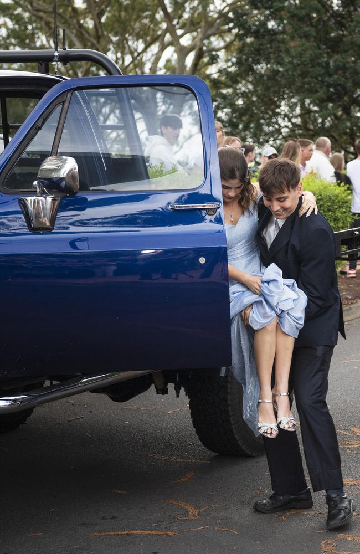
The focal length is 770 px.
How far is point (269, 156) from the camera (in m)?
9.758
